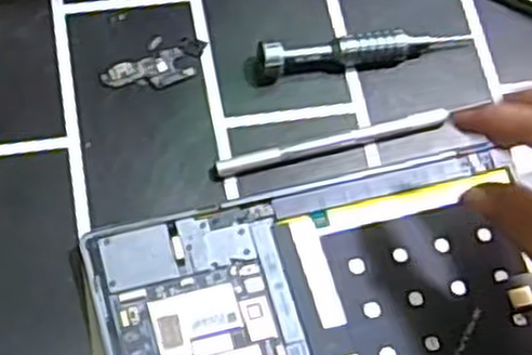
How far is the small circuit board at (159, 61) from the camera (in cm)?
41.3
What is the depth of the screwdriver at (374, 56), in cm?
40.8
